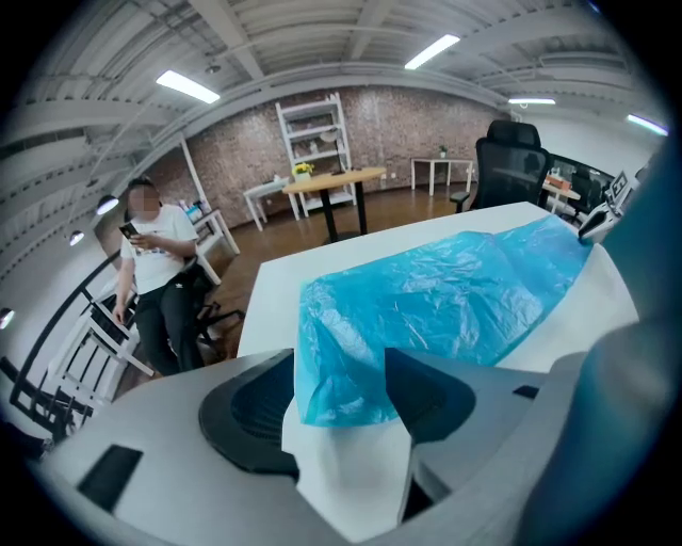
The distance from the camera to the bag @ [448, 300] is 15.1 cm.
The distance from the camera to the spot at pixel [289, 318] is 17.4 cm.
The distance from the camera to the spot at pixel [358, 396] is 10.3 cm.
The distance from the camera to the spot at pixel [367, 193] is 343.6 cm.
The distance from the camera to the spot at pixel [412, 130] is 269.7 cm.
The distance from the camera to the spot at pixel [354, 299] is 18.0 cm.
